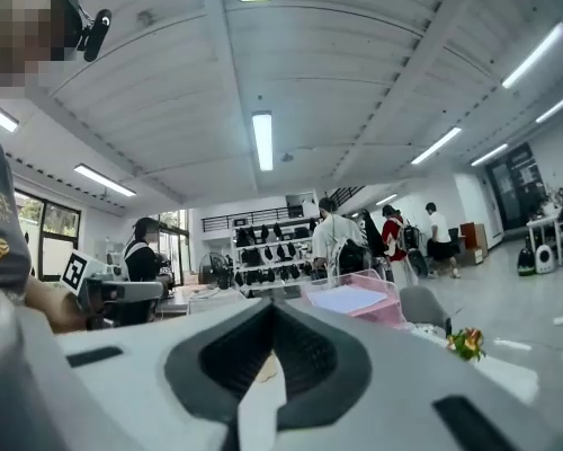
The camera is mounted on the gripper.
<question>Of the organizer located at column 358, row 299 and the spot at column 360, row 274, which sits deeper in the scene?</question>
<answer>the spot at column 360, row 274</answer>
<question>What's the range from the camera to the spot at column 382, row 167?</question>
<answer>3.88 metres</answer>
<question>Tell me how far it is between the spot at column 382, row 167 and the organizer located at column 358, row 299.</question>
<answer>4.48 metres</answer>
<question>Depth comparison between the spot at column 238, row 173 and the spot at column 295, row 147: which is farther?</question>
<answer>the spot at column 238, row 173</answer>
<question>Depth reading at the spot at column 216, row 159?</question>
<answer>2.62 metres</answer>
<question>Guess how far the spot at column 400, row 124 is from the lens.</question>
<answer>2.29 metres</answer>
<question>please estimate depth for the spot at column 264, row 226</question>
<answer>3.38 metres</answer>
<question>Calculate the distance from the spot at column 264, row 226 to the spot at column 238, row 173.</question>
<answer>1.19 metres</answer>
